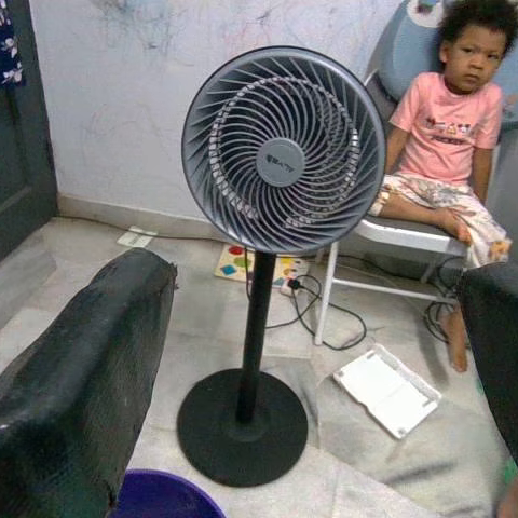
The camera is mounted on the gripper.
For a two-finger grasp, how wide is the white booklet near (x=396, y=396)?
Around 21.1 cm, I'd say.
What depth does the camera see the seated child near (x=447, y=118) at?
It's 110.8 cm away.
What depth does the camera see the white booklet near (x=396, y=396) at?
That's 108.9 cm.
